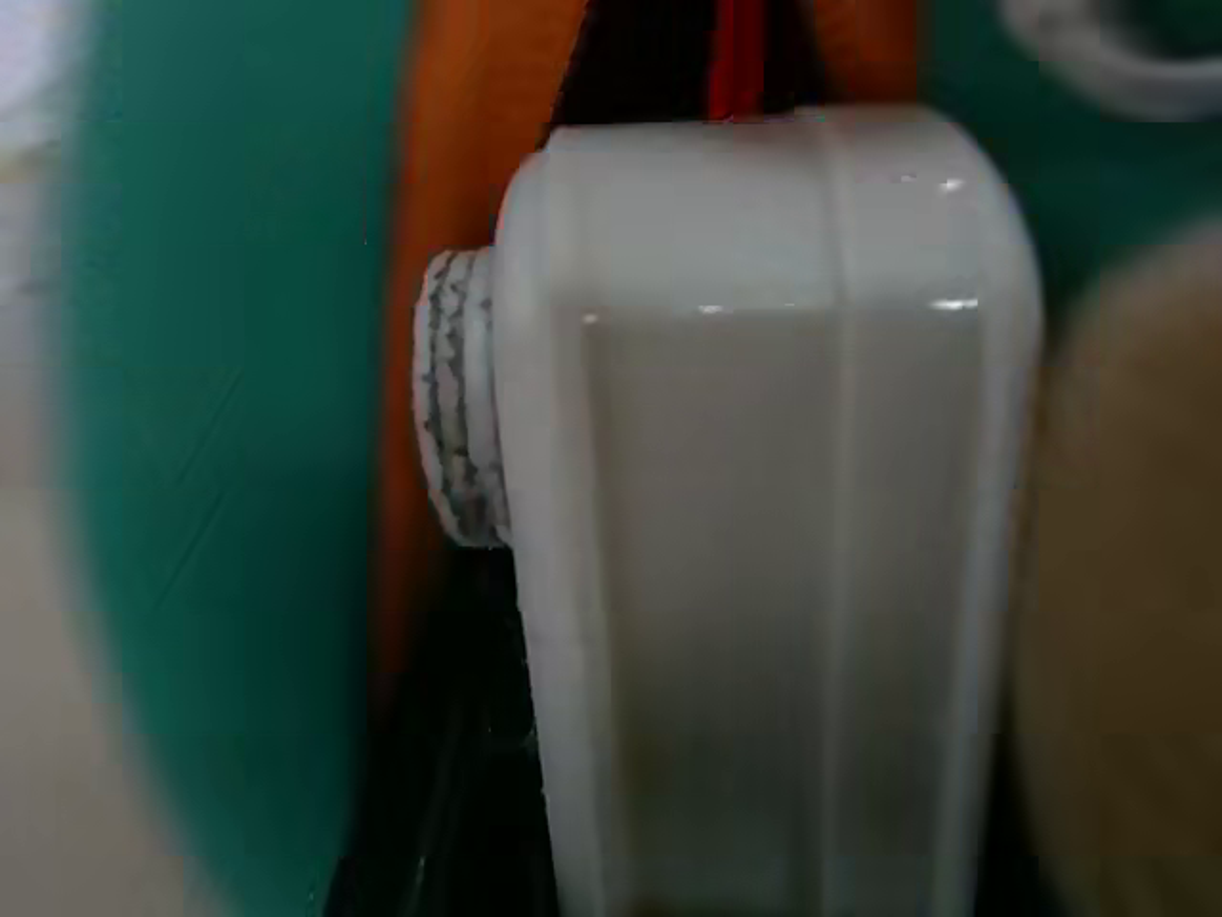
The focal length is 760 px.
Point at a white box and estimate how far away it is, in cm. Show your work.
Pixel: (764, 575)
Edge pixels: (510, 511), (1011, 511)
Apparent size = 1011 - 510 = 501 px
Physical size: about 3.5 cm
Depth = focal length * physical size / apparent size = 760 * 3.5 / 501 = 5.3 cm
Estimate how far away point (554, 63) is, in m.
0.066
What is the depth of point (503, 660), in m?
0.063
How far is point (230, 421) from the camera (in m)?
0.072
